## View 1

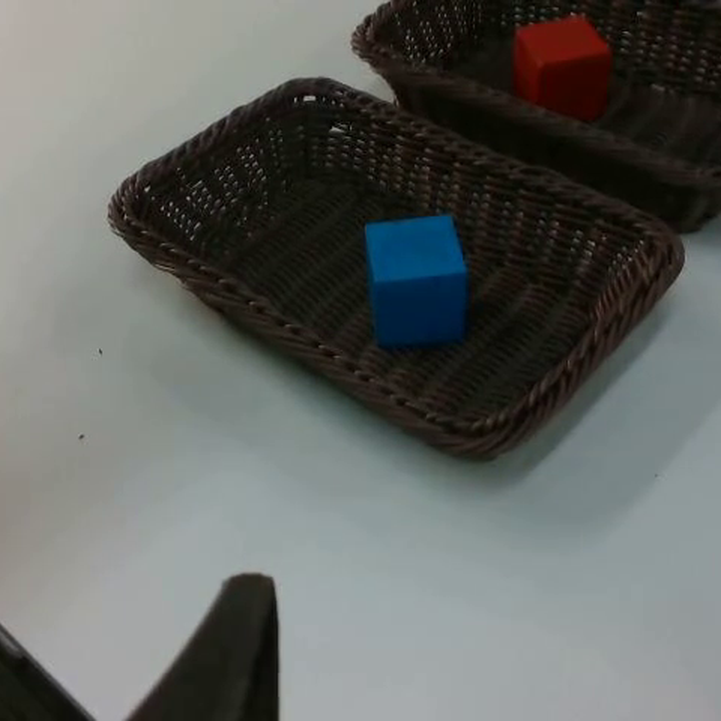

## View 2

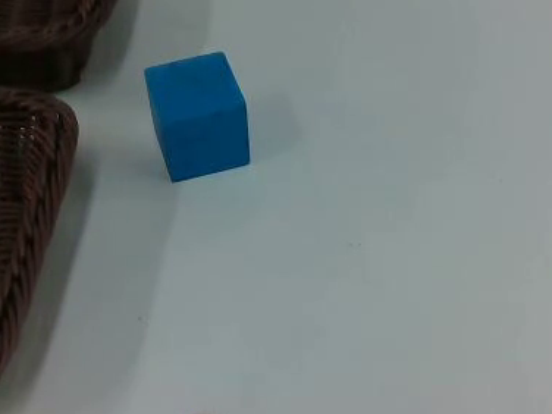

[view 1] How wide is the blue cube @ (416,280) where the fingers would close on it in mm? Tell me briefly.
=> 52 mm
